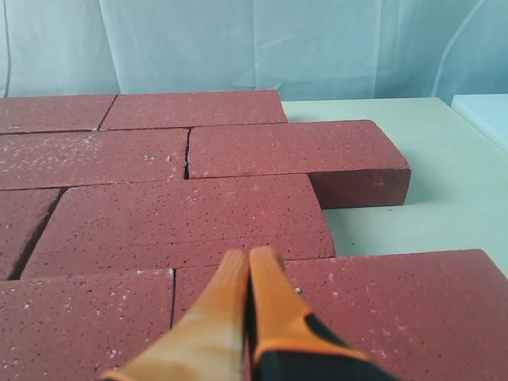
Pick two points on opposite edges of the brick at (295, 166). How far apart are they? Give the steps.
True span ≈ 23.1 cm
Endpoints: (189, 170), (407, 162)
Span in pixels = √((407 - 189)² + (170 - 162)²) = 218 px
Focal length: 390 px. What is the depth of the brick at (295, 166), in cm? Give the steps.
Depth = focal length · true span / span in pixels = 390 · 23.1 / 218 = 41.3 cm
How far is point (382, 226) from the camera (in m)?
0.408
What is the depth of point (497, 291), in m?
0.266
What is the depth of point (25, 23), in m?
0.648
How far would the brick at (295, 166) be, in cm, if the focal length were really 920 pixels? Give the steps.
Depth = focal length · true span / span in pixels = 920 · 23.1 / 218 = 97.5 cm
